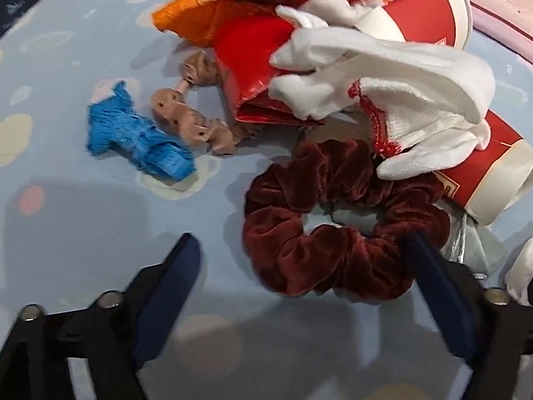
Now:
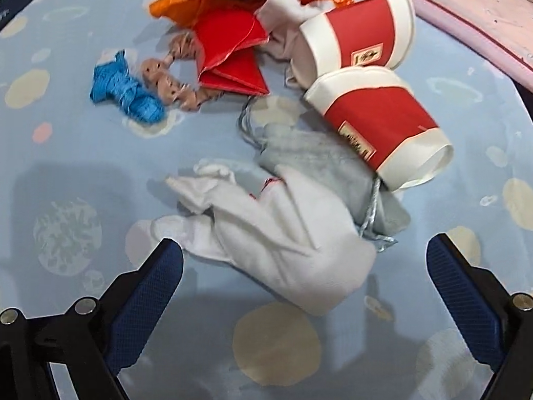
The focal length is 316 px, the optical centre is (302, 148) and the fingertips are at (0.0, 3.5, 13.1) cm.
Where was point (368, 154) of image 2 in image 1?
[451, 191]
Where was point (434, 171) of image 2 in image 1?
[520, 191]
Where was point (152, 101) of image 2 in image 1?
[177, 149]
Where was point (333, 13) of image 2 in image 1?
[389, 8]
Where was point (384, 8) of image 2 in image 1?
out of view
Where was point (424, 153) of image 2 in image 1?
[517, 176]
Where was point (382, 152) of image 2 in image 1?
[468, 184]
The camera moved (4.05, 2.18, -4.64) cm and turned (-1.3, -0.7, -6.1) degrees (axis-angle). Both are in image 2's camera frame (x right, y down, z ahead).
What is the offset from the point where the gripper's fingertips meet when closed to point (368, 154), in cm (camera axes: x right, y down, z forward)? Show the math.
Same point in image 1: (451, 191)
Lens distortion: too large to triangulate
Depth by eye ≈ 18.2 cm
Right of the camera = (x - centre x) · depth / focal length = (368 - 302) · 18.2 / 316 = 3.8 cm
Down from the camera = (y - centre y) · depth / focal length = (154 - 148) · 18.2 / 316 = 0.3 cm
Offset = (right, down, depth) - fingertips = (3.8, 0.3, 18.2) - (0.0, 3.5, 13.1) = (3.8, -3.2, 5.1) cm
Is that point where the fingertips would close? no
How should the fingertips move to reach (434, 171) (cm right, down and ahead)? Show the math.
Same point in image 1: (520, 191)
Lens distortion: too large to triangulate
Depth by eye ≈ 20.0 cm
Right of the camera ≈ 9.0 cm
Down from the camera ≈ 1.6 cm
Offset = (right, down, depth) - fingertips = (9.0, 1.6, 20.0) - (0.0, 3.5, 13.1) = (9.0, -1.9, 6.9) cm
Is that point where the fingertips would close? no
